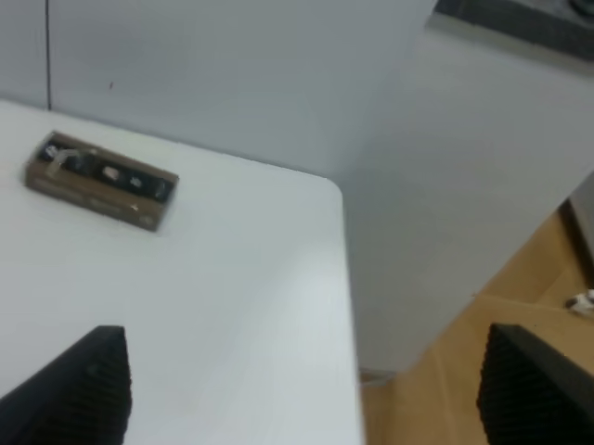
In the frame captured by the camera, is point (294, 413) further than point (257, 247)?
No

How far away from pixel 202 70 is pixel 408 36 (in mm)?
244

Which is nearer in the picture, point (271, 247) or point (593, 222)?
point (271, 247)

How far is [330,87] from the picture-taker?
689mm

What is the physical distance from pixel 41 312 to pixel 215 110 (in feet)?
1.071

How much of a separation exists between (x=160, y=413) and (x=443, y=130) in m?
0.521

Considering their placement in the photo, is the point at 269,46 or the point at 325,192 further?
the point at 325,192

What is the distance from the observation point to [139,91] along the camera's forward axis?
0.705m

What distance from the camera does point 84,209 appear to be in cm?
64.6

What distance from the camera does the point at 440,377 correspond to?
1.633 m

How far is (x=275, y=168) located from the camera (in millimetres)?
798

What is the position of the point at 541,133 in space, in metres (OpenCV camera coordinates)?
(0.342, -0.131, 0.785)

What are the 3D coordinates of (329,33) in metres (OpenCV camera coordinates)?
(0.038, -0.217, 0.631)

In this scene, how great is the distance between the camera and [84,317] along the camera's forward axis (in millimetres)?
559

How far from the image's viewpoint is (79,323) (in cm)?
55.4

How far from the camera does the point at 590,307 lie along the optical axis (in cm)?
197.8

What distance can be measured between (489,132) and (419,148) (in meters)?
0.097
